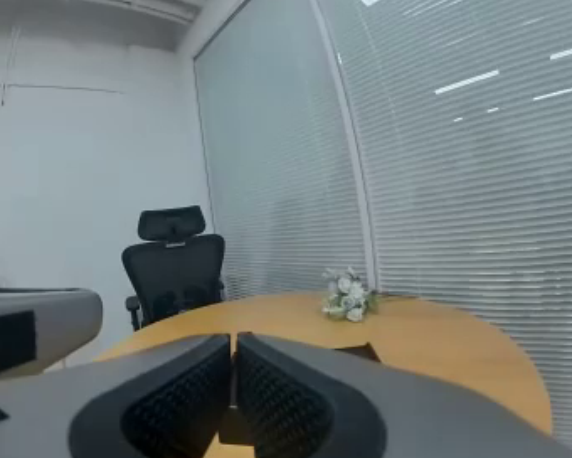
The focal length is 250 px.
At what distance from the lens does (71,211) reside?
1.17m

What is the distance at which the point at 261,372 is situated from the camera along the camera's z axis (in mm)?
90

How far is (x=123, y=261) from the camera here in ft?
3.33

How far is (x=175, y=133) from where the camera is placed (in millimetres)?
1697

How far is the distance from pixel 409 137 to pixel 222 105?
3.756ft

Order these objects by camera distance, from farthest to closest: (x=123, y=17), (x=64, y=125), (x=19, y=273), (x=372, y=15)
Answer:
(x=123, y=17) → (x=64, y=125) → (x=19, y=273) → (x=372, y=15)

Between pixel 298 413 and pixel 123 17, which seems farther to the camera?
pixel 123 17

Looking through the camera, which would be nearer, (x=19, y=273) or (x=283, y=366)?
(x=283, y=366)

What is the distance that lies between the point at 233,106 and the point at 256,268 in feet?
3.21

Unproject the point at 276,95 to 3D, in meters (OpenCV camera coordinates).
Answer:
(-0.028, -0.666, 1.175)

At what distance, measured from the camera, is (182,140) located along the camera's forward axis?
1.73m

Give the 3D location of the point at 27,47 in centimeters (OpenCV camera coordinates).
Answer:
(-167.7, -122.7, 90.2)

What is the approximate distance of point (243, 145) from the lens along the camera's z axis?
1394 millimetres

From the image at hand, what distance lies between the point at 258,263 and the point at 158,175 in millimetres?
924

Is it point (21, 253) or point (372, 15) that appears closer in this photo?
point (372, 15)

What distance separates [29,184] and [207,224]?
1.18m

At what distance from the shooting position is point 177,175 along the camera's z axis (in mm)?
1677

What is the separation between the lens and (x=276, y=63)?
1.14m

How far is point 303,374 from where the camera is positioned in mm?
76

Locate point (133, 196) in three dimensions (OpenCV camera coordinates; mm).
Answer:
(-986, -208, 1449)

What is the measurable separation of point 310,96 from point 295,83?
0.12 meters

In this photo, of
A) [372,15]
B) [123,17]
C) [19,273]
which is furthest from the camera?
[123,17]

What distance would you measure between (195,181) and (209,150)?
252 millimetres
